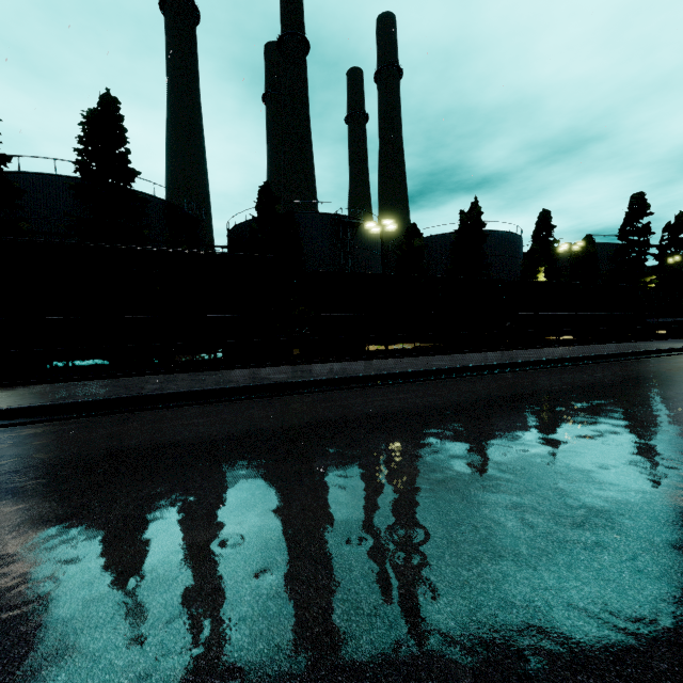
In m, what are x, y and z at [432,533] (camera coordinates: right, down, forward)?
(0.59, 1.25, 2.22)

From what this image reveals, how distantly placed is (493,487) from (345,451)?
1602mm

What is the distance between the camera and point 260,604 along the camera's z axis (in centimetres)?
167

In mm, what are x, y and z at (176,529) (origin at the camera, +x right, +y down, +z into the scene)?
(-1150, 1313, 2381)

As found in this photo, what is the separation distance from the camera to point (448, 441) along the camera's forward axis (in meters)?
4.12

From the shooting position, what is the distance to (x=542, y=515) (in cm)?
238

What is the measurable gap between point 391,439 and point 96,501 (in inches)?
120

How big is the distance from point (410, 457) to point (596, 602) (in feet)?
6.80

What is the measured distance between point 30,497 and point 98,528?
1.17m

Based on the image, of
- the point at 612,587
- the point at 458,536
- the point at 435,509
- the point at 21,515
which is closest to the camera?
the point at 612,587

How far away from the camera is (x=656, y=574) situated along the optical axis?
69.7 inches

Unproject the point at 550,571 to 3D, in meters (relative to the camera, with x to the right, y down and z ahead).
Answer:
(1.12, 1.23, 1.83)

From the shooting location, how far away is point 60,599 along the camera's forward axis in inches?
69.4

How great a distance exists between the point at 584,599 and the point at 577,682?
0.48m

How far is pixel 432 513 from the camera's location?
246 centimetres

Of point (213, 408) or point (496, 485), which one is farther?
point (213, 408)

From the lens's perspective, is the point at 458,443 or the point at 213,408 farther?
the point at 213,408

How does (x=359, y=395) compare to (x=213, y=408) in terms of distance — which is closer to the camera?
(x=213, y=408)

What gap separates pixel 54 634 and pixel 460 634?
1.81m

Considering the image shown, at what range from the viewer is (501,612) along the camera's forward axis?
1.57 metres

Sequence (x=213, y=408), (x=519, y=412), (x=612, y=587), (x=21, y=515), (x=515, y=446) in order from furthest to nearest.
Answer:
(x=213, y=408)
(x=519, y=412)
(x=515, y=446)
(x=21, y=515)
(x=612, y=587)

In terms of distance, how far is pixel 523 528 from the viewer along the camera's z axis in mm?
2230

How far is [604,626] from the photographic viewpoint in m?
1.47
